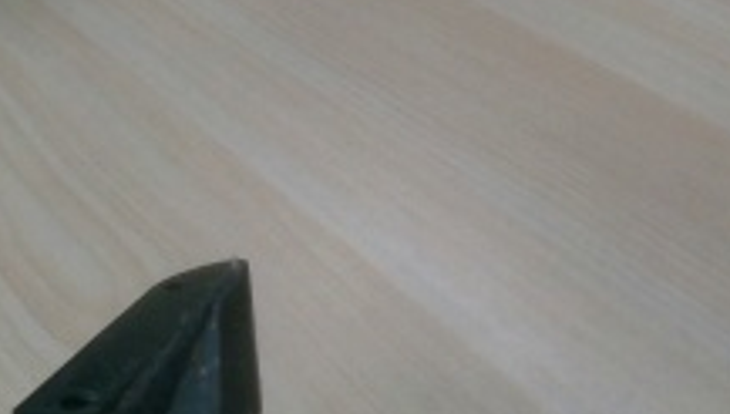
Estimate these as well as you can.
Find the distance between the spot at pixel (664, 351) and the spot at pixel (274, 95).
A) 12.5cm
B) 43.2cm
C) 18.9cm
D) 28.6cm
A)
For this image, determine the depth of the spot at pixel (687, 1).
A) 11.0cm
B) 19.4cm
B)
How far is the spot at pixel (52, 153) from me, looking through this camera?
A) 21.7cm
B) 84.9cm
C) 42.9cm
A)
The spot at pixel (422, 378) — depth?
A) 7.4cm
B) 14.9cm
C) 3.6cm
B)
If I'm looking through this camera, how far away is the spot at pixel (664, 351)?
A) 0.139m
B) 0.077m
A)
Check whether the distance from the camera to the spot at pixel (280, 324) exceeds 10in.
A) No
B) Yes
A)
